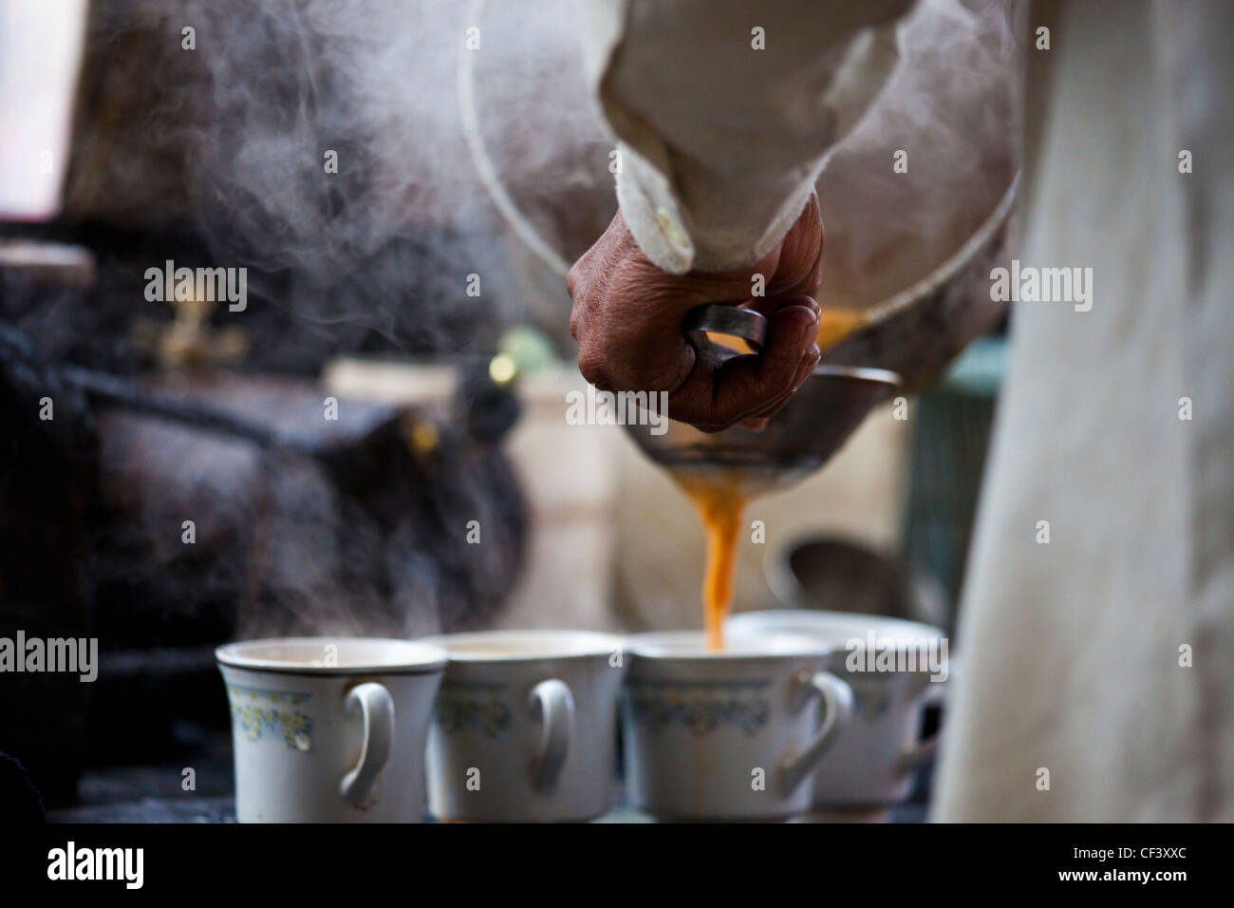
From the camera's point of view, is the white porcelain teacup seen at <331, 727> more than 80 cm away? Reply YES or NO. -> NO
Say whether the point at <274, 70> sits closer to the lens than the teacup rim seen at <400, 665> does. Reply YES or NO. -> NO
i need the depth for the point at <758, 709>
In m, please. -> roughly 0.716 m
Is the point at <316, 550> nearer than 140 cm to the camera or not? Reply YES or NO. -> YES
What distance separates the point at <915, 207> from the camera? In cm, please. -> roughly 70.6 cm
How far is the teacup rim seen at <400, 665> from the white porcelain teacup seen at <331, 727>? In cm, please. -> roughly 3.2 cm
